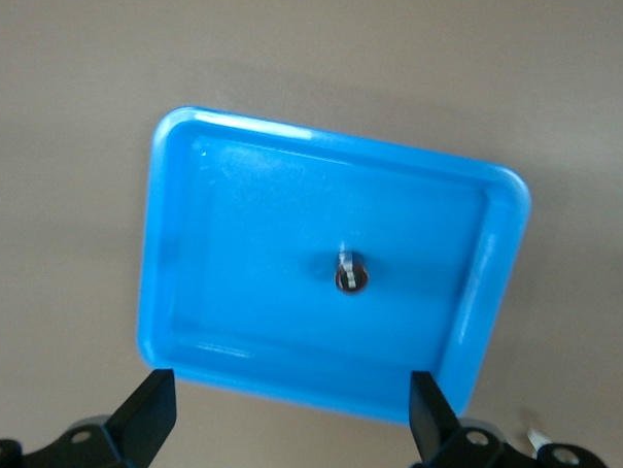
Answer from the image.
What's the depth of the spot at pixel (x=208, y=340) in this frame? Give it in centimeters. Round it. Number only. 42
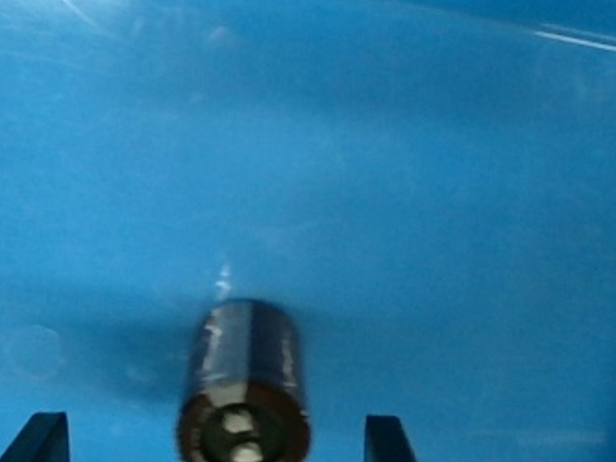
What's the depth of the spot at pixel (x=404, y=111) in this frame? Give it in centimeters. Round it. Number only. 18
